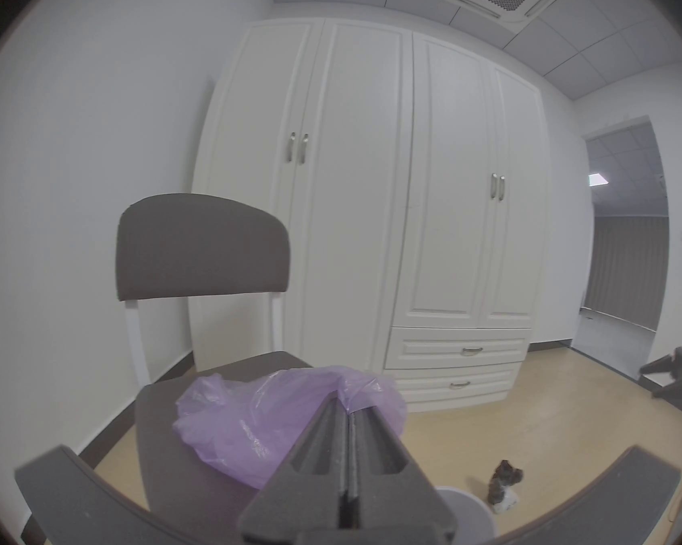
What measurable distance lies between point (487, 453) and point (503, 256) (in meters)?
0.82

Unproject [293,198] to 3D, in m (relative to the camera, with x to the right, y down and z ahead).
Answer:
(-0.163, -0.252, 0.687)

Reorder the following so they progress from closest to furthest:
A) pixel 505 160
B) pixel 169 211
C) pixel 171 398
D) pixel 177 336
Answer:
pixel 171 398, pixel 169 211, pixel 505 160, pixel 177 336

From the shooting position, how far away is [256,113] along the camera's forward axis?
0.64 m

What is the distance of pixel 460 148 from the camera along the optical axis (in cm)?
68.5

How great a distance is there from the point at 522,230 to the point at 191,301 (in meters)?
1.42

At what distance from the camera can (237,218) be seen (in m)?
0.42

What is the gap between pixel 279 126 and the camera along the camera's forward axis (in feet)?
2.14

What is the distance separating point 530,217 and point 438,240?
0.52 meters

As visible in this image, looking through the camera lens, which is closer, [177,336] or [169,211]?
[169,211]

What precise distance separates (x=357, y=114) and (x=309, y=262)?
57.0cm

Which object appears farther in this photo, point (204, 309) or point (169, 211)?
point (204, 309)

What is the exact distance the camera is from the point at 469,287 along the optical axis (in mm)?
756

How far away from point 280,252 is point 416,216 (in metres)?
0.49

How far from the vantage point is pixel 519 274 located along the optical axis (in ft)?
2.50

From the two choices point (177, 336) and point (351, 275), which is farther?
point (177, 336)

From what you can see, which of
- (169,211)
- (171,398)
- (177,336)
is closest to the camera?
(171,398)

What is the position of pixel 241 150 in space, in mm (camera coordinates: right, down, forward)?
(-358, -443, 655)

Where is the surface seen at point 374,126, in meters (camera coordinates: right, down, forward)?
(0.115, -0.532, 0.665)

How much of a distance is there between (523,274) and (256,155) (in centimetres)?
121.3

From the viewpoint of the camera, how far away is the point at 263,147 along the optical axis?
658mm

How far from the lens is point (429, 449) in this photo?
0.60 metres

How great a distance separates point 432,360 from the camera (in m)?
0.78
